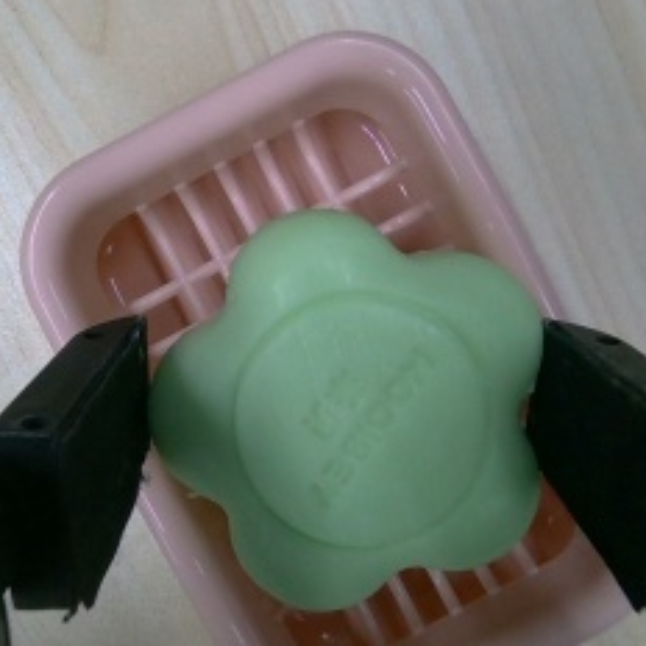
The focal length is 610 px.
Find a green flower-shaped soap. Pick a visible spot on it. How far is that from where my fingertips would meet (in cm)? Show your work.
Where the fingertips would meet: pixel (328, 346), depth ≈ 11.2 cm
Green flower-shaped soap: pixel (346, 407), depth ≈ 7.4 cm
Ahead = object depth - fingertip depth = 7.4 - 11.2 = -3.8 cm
Right of the fingertips ≈ -0.1 cm
Down from the fingertips ≈ 0.5 cm
Total distance = sqrt(ahead^2 + right^2 + down^2) = sqrt((-3.8)^2 + (-0.1)^2 + 0.5^2) = 3.8 cm
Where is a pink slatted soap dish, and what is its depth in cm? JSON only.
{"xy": [109, 187], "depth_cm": 11.2}
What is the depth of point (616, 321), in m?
0.14
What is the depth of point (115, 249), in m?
0.12
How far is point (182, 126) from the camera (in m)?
0.11
